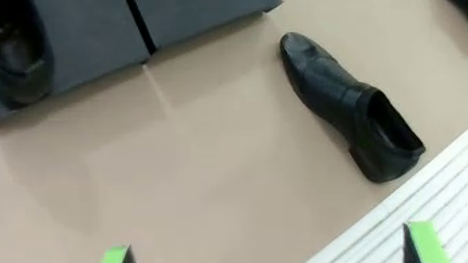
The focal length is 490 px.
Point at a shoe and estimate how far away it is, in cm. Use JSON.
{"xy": [385, 146], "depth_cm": 64.5}
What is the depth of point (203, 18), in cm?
65.4
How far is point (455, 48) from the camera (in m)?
0.900
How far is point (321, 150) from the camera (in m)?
0.710
